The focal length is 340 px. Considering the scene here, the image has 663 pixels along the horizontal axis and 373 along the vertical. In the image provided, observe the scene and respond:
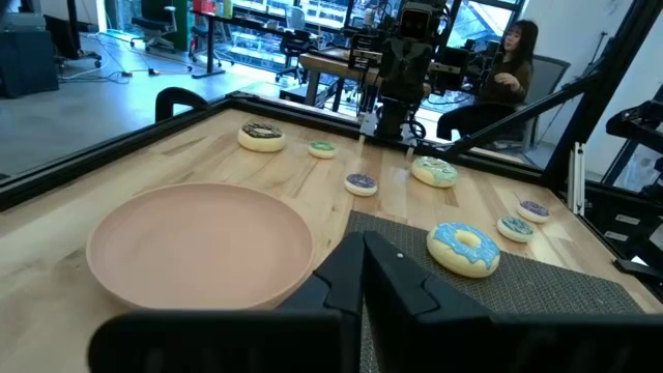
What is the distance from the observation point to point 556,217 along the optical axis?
22.93 inches

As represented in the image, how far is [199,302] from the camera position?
0.26 m

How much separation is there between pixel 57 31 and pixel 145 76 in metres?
0.89

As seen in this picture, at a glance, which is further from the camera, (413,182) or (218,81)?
(218,81)

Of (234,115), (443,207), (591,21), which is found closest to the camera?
(443,207)

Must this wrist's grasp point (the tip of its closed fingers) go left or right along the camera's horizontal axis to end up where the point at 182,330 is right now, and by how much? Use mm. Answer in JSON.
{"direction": "left", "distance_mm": 26}

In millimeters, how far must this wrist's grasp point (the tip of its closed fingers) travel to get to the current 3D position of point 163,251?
259

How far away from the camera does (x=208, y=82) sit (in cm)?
413.9

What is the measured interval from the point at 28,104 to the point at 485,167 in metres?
3.51

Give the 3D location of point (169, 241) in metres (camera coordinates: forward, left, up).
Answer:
(0.318, 0.157, -0.049)

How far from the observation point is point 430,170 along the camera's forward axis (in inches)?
23.07

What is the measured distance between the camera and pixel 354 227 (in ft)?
1.38

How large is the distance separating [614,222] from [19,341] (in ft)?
3.09

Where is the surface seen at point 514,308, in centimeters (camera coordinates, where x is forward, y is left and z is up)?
(34.2, -18.5, -12.1)

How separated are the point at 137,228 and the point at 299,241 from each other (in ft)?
0.51

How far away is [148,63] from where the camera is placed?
442.9 cm

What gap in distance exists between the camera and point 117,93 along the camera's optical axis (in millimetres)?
3372

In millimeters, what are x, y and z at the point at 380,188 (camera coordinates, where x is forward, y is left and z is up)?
(537, -75, 4)

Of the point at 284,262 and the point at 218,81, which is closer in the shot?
the point at 284,262

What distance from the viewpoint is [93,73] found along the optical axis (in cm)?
362.5

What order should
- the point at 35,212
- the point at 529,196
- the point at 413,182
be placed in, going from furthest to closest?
1. the point at 529,196
2. the point at 413,182
3. the point at 35,212

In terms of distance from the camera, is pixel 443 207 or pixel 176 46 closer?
pixel 443 207

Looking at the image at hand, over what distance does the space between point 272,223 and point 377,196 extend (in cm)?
19.6

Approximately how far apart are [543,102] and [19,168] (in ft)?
8.30

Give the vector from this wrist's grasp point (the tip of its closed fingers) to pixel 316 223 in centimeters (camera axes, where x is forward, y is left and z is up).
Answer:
(30.0, 3.1, -2.1)

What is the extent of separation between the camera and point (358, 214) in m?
0.45

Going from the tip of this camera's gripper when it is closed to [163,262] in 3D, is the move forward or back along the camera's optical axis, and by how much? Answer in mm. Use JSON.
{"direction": "forward", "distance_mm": 183}
